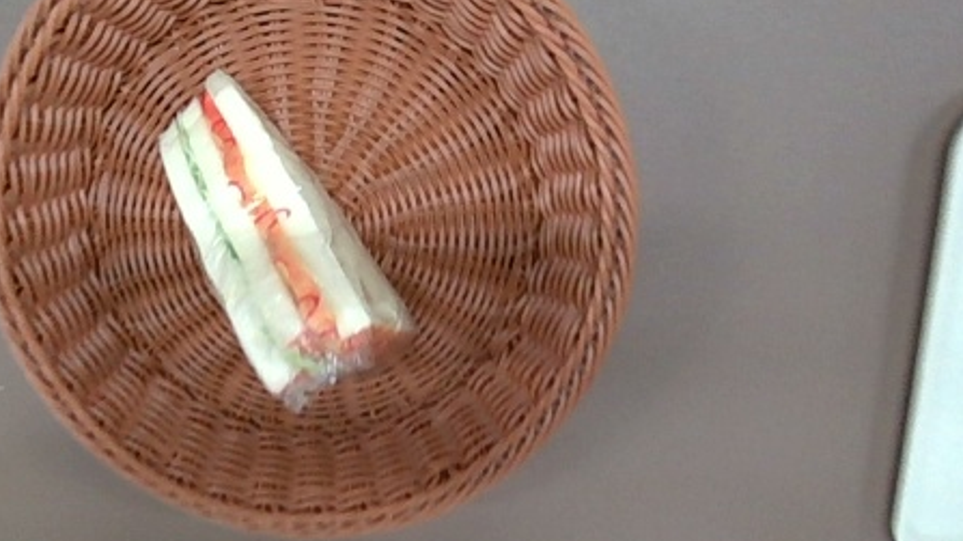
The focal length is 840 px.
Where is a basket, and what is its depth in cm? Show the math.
Pixel: (531, 74)
Endpoints: (53, 405), (559, 0)
Apparent size = √((559 - 53)² + (405 - 0)²) = 648 px
Real size ≈ 28.9 cm
Distance = focal length · real size / apparent size = 840 · 28.9 / 648 = 37.5 cm
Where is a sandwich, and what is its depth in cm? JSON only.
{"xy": [276, 244], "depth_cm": 32.5}
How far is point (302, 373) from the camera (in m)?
0.309
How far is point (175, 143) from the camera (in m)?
0.369
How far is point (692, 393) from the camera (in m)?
0.449
